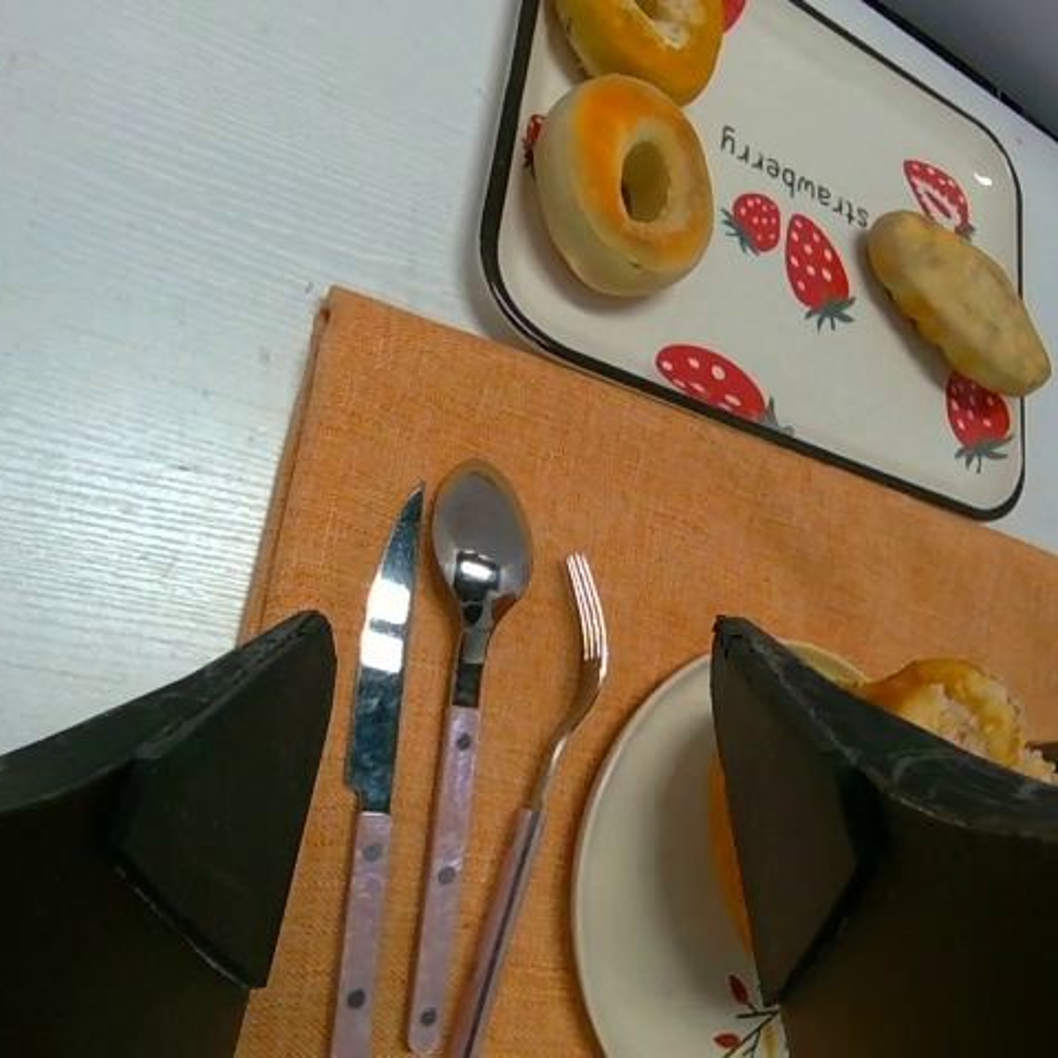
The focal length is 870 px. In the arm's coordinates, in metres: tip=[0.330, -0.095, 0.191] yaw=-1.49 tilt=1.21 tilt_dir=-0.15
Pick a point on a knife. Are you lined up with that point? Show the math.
Knife: at (393, 589)
Where the gripper would land if lowered straight down: (273, 697)
Offset right in the picture ~ 0.036 m
Offset up in the picture ~ 0.039 m
Picture right, in the arm's axes = (cos(yaw), sin(yaw)) = (cos(-1.49), sin(-1.49)) = (0.081, -0.997)
Picture up, in the arm's axes = (-sin(yaw), cos(yaw)) = (0.997, 0.081)
Move = offset right * picture right + offset up * picture up = 0.036 * (0.081, -0.997) + 0.039 * (0.997, 0.081) = (0.042, -0.033) m
Goal = tip + move = (0.330, -0.095) + (0.042, -0.033) = (0.372, -0.128) m
Length of the move = sqrt(0.042**2 + (-0.033)**2) = 0.053 m
Lined up (within 0.02 m)? 0.053 >= 0.02, so no
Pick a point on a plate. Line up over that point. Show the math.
Plate: at (666, 975)
Where the gripper would land if lowered straight down: (273, 697)
Offset right in the picture ~ 0.156 m
Offset up in the picture ~ -0.102 m
Picture right, in the arm's axes = (cos(yaw), sin(yaw)) = (cos(-1.49), sin(-1.49)) = (0.081, -0.997)
Picture up, in the arm's axes = (-sin(yaw), cos(yaw)) = (0.997, 0.081)
Move = offset right * picture right + offset up * picture up = 0.156 * (0.081, -0.997) + (-0.102) * (0.997, 0.081) = (-0.089, -0.164) m
Goal = tip + move = (0.330, -0.095) + (-0.089, -0.164) = (0.241, -0.259) m
Length of the move = sqrt((-0.089)**2 + (-0.164)**2) = 0.187 m
Lined up before the move (within 0.02 m)? 0.187 >= 0.02, so no
